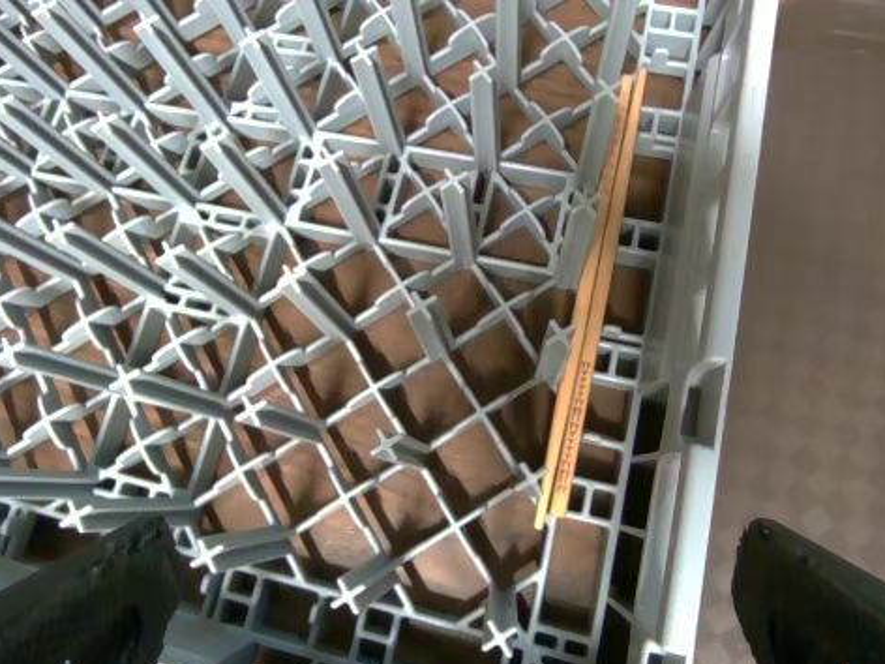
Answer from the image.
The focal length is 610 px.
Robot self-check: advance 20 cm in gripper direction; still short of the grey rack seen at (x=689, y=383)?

no

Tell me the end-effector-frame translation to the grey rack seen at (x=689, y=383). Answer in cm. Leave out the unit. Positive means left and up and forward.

-9, -4, 13

